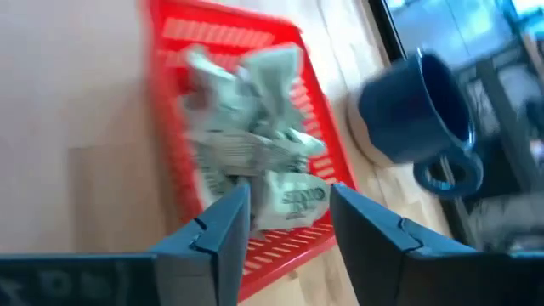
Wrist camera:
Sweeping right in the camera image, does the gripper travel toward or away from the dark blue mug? Toward
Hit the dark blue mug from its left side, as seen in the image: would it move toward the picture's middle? No
